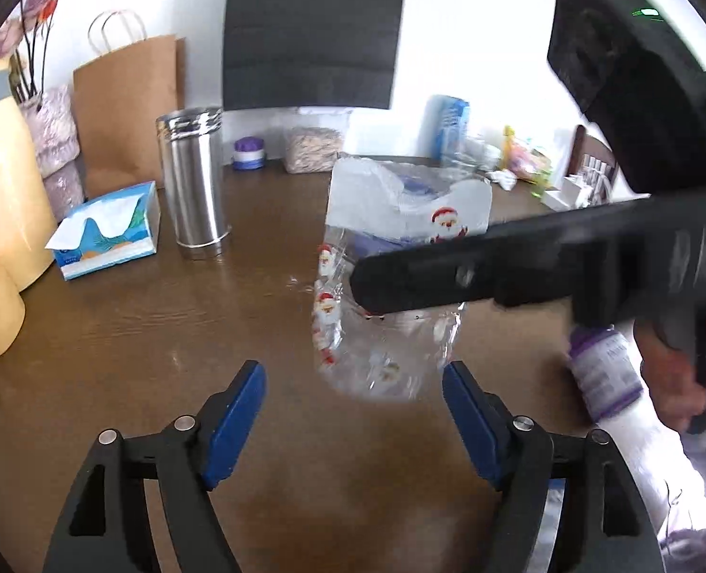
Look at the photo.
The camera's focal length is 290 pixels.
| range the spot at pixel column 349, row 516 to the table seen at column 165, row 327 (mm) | 200 |
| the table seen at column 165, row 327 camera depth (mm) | 208 |
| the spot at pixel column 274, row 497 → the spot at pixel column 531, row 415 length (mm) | 201 |
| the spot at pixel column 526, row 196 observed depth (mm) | 567 |
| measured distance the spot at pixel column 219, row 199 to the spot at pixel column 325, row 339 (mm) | 222 |
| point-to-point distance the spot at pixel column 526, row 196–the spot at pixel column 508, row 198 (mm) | 94 |
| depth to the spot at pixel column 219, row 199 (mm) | 260 |
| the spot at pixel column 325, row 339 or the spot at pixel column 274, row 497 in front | spot at pixel column 325, row 339 |
